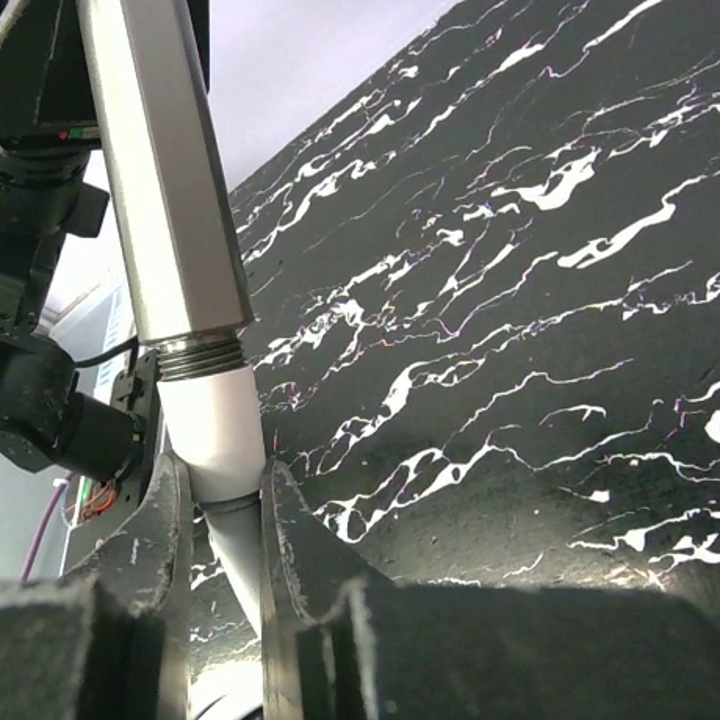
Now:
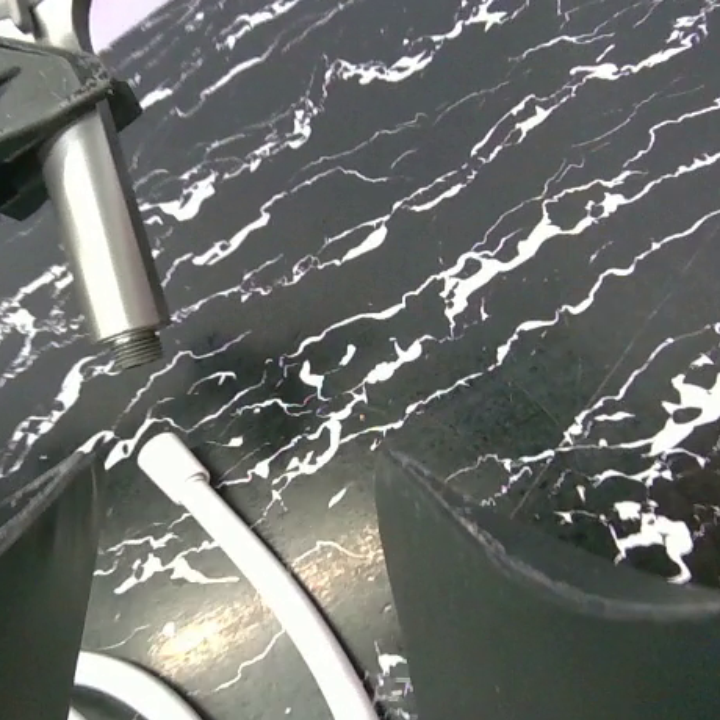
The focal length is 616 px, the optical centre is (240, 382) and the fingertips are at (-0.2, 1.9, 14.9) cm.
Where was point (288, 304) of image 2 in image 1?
[695, 330]
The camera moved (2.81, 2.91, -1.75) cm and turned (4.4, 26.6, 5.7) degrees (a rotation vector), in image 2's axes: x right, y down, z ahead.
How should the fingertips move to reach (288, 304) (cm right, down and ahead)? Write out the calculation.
Match in image 1: (695, 330)
Lens distortion: too large to triangulate
Estimated depth ~ 32.1 cm
Right of the camera = (x - centre x) * depth / focal length = (288 - 240) * 32.1 / 616 = 2.5 cm
Down from the camera = (y - centre y) * depth / focal length = (304 - 382) * 32.1 / 616 = -4.1 cm
Offset = (right, down, depth) - fingertips = (2.5, -4.1, 32.1) - (-0.2, 1.9, 14.9) = (2.7, -6.0, 17.2) cm
Between the fingers? no
